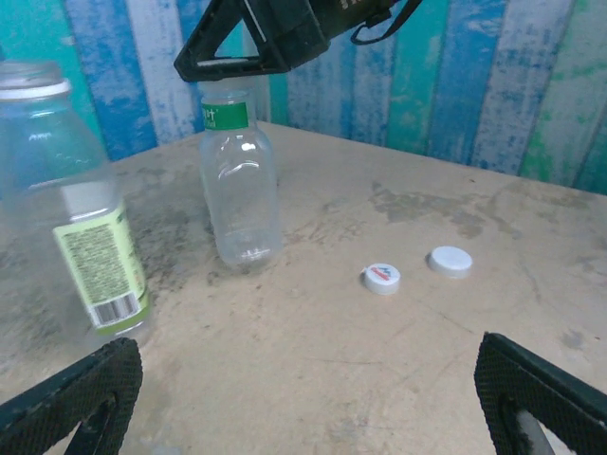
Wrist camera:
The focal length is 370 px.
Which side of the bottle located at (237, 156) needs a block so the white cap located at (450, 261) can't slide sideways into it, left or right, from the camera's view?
right
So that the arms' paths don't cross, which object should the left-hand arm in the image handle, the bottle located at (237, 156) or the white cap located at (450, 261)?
the bottle
